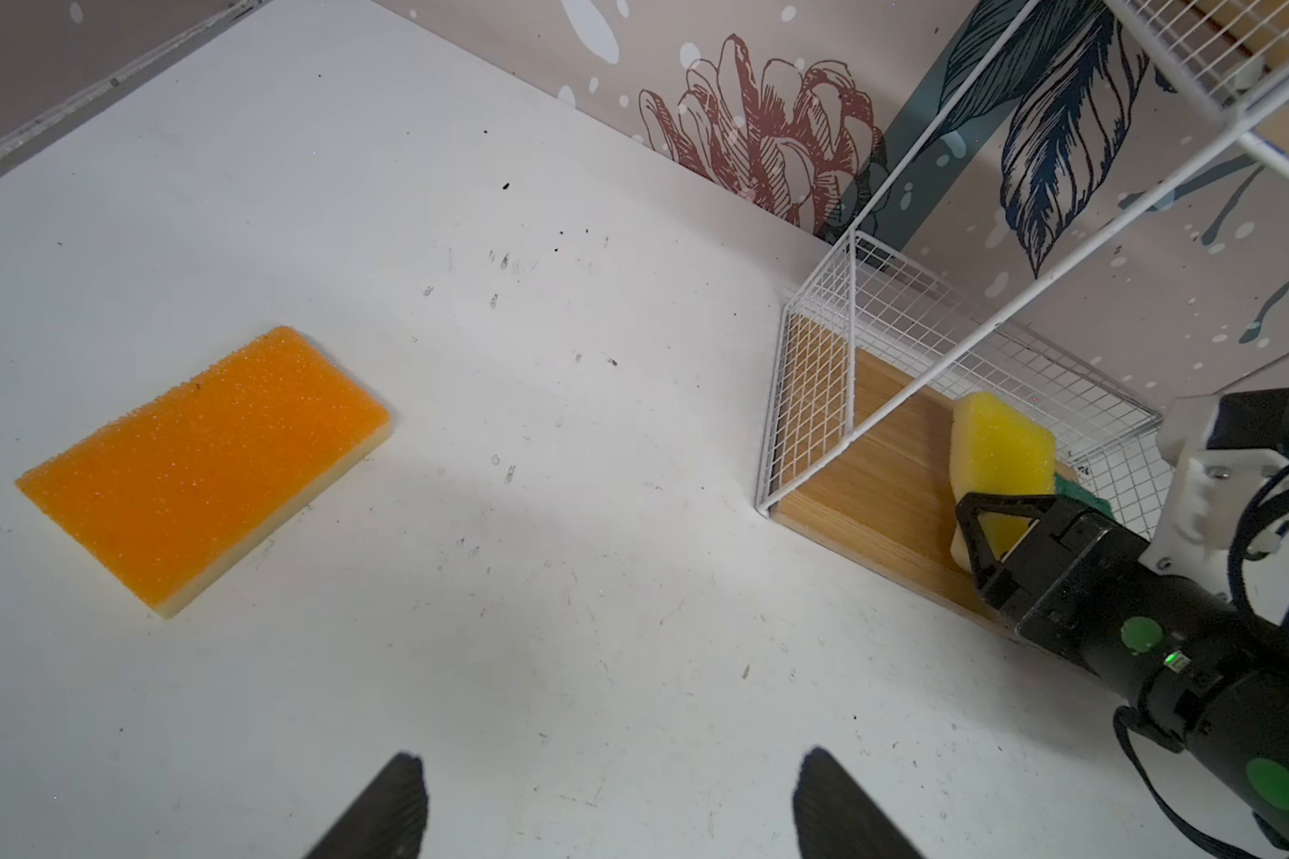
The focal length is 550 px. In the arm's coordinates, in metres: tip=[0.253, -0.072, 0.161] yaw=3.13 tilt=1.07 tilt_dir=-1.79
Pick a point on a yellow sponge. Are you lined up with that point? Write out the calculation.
Yellow sponge: pixel (1000, 446)
Spot straight below the gripper: (463, 812)
Gap right in the image ≈ 0.317 m
Gap up in the image ≈ 0.193 m
Image right, in the arm's axes = (cos(yaw), sin(yaw)) = (cos(3.13), sin(3.13)) = (-1.000, 0.012)
Image up, in the arm's axes = (-sin(yaw), cos(yaw)) = (-0.012, -1.000)
Move = gap right · image right + gap up · image up = 0.317 · (-1.000, 0.012) + 0.193 · (-0.012, -1.000) = (-0.319, -0.189) m
New position = tip + move = (0.253, -0.072) + (-0.319, -0.189) = (-0.066, -0.261) m
Length of the move = √((-0.319)² + (-0.189)²) = 0.371 m
Lined up (within 0.02 m)? 0.371 ≥ 0.02, so no
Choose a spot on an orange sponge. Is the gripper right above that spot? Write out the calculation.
Orange sponge: pixel (183, 483)
Spot straight below the gripper: (463, 812)
Gap right in the image ≈ -0.126 m
Gap up in the image ≈ 0.105 m
Image right, in the arm's axes = (cos(yaw), sin(yaw)) = (cos(3.13), sin(3.13)) = (-1.000, 0.012)
Image up, in the arm's axes = (-sin(yaw), cos(yaw)) = (-0.012, -1.000)
Move = gap right · image right + gap up · image up = -0.126 · (-1.000, 0.012) + 0.105 · (-0.012, -1.000) = (0.125, -0.107) m
New position = tip + move = (0.253, -0.072) + (0.125, -0.107) = (0.378, -0.179) m
Length of the move = √(0.125² + (-0.107)²) = 0.165 m
Lined up (within 0.02 m)? 0.165 ≥ 0.02, so no
